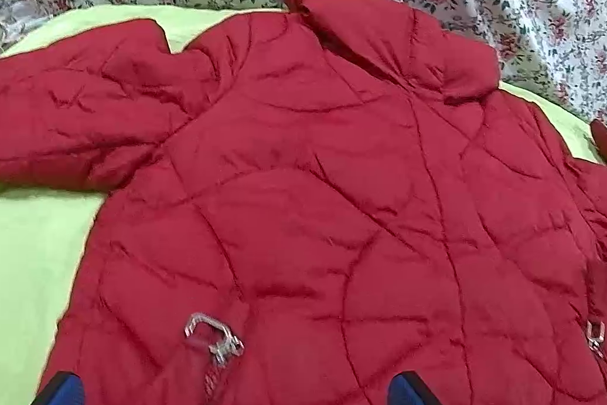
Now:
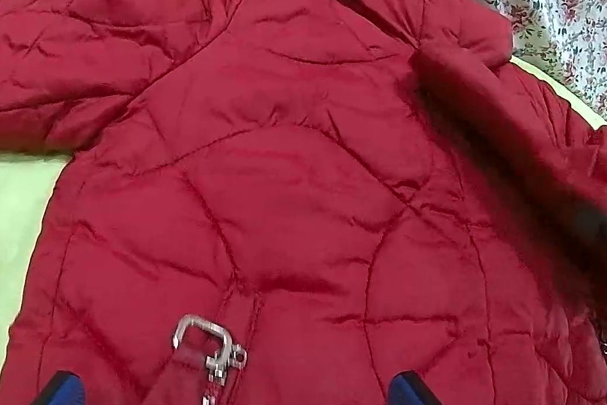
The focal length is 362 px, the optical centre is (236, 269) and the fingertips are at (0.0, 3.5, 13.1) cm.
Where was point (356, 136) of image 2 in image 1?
[340, 173]
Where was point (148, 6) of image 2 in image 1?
[167, 69]
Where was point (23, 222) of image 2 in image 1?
[68, 245]
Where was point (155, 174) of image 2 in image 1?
[175, 207]
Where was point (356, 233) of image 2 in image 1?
[336, 251]
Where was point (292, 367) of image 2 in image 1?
[279, 355]
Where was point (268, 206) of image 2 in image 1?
[262, 231]
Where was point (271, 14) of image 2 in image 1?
[271, 70]
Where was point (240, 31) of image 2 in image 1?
[244, 88]
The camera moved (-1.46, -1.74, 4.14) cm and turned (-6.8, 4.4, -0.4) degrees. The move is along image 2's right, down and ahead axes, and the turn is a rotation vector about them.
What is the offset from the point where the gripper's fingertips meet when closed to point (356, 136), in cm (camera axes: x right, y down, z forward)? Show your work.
Match in image 1: (340, 173)
Lens distortion: too large to triangulate
Depth by eye ≈ 18.7 cm
Right of the camera ≈ 6.8 cm
Down from the camera ≈ -7.5 cm
From the fingertips = (right, down, depth) - fingertips = (6.8, -7.5, 18.7) - (0.0, 3.5, 13.1) = (6.8, -11.0, 5.6) cm
Is that point where the fingertips would close? no
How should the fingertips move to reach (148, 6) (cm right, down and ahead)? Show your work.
Match in image 1: (167, 69)
Lens distortion: too large to triangulate
Depth by eye ≈ 17.2 cm
Right of the camera ≈ -5.3 cm
Down from the camera ≈ -15.9 cm
From the fingertips = (right, down, depth) - fingertips = (-5.3, -15.9, 17.2) - (0.0, 3.5, 13.1) = (-5.3, -19.4, 4.1) cm
Is that point where the fingertips would close? no
